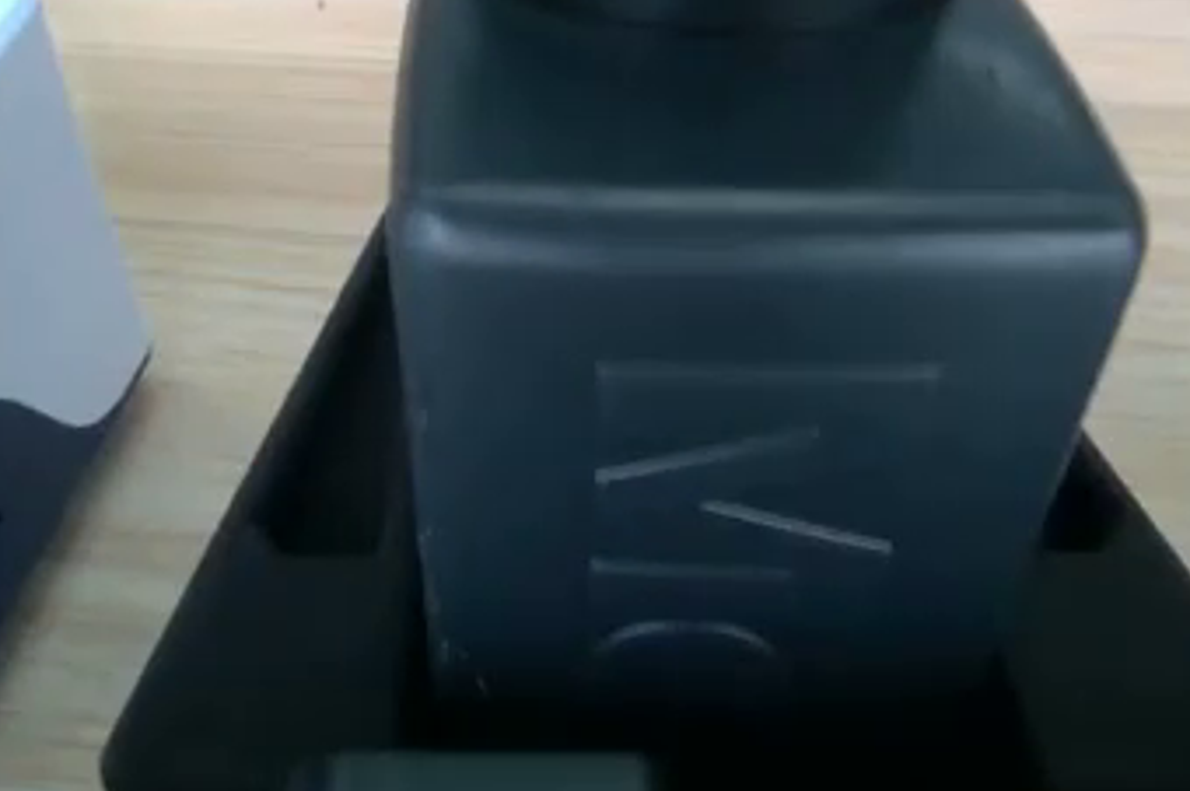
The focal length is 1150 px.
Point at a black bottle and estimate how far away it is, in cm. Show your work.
Pixel: (764, 215)
Endpoints: (397, 175), (1125, 175)
Apparent span = 1125 - 397 = 728 px
Actual span ≈ 3.7 cm
Distance = focal length · actual span / apparent span = 1150 · 3.7 / 728 = 5.8 cm
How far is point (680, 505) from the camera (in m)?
0.064
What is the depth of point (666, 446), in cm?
6.1
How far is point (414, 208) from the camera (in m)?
0.056
